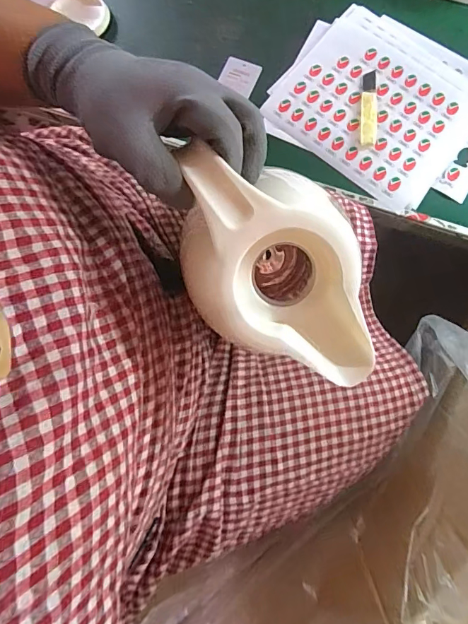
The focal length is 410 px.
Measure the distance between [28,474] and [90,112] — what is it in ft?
0.595

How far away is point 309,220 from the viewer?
230mm

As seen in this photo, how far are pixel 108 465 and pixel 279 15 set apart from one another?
54.2cm

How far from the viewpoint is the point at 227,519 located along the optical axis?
41.6 centimetres

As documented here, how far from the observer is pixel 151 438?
0.315 metres

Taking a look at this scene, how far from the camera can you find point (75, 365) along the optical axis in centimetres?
23.7

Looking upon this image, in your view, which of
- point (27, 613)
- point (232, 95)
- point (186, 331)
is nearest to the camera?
point (27, 613)

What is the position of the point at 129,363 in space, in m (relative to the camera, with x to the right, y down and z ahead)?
(-0.058, 0.023, 0.280)

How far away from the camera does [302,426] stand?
0.416 m

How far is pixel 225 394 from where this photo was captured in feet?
1.421

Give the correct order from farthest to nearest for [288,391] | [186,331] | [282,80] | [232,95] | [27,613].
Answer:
[282,80] > [288,391] > [186,331] > [232,95] > [27,613]

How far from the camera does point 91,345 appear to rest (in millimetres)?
256

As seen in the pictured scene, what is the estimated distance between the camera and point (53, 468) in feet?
0.726

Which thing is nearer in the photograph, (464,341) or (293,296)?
(293,296)

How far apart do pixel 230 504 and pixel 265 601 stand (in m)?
0.144

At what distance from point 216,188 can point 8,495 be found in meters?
0.162

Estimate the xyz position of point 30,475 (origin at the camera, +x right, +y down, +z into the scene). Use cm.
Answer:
(-7.9, 6.0, 21.2)

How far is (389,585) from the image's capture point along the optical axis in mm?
403

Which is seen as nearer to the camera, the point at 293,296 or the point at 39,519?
the point at 39,519

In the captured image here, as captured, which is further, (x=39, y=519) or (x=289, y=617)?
(x=289, y=617)

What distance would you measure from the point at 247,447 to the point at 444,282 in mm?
403

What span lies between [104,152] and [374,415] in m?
0.344

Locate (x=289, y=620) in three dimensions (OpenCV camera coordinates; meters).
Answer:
(0.063, 0.266, 0.458)
